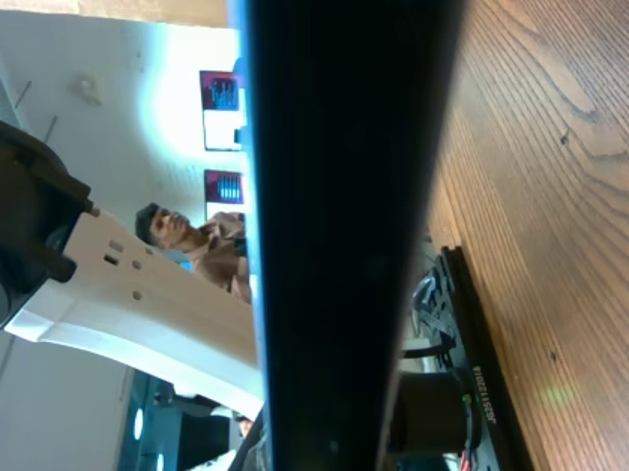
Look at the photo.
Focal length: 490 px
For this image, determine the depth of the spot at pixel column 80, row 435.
The estimated depth of the spot at pixel column 80, row 435 from the camera is 386.0 centimeters.
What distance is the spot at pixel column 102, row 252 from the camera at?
In this image, the depth of the spot at pixel column 102, row 252 is roughly 25.1 centimeters.
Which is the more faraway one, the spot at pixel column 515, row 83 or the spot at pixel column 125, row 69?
Looking at the spot at pixel column 515, row 83 and the spot at pixel column 125, row 69, the one further back is the spot at pixel column 125, row 69.
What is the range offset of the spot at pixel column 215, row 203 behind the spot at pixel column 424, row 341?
Along the optical axis, the spot at pixel column 215, row 203 is offset behind the spot at pixel column 424, row 341 by 270.1 centimeters.
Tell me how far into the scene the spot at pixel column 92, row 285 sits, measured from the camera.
The z-distance from the camera to the spot at pixel column 92, row 285 is 24.6 centimeters.
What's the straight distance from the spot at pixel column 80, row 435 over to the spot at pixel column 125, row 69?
The spot at pixel column 80, row 435 and the spot at pixel column 125, row 69 sit about 288.2 centimeters from each other.
